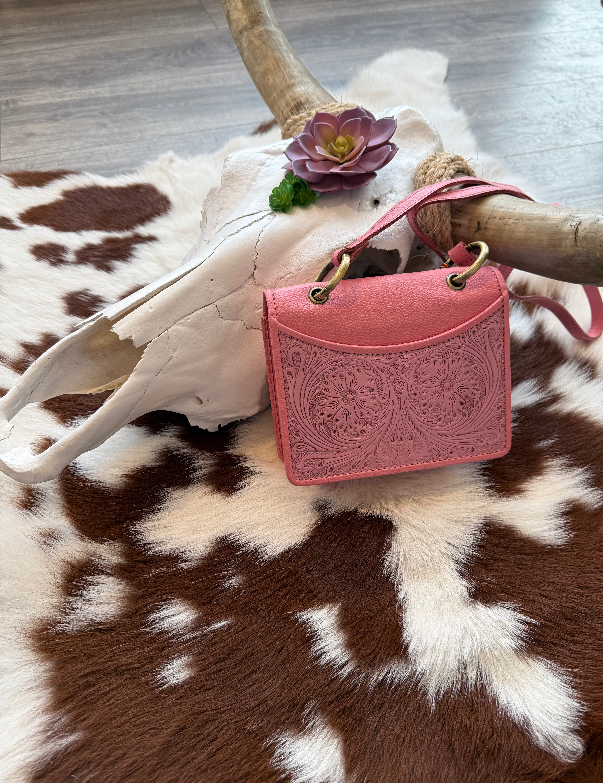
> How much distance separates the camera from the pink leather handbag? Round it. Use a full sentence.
From the viewpoint of this photo, the pink leather handbag is 70 centimeters away.
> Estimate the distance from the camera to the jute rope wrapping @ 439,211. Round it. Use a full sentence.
The image puts the jute rope wrapping @ 439,211 at a depth of 75 centimeters.
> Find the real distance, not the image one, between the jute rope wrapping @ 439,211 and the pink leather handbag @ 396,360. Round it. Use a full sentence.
A straight line from the jute rope wrapping @ 439,211 to the pink leather handbag @ 396,360 would be 15 centimeters long.
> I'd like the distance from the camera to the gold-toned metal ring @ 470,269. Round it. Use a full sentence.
The camera depth at the gold-toned metal ring @ 470,269 is 69 centimeters.
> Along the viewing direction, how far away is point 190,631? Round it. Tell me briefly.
Point 190,631 lies at roughly 65 centimeters from the camera.
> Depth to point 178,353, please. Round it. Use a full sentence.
From where the picture was taken, point 178,353 is about 71 centimeters away.
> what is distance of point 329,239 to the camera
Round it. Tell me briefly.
Measured from the camera, point 329,239 is 74 centimeters away.
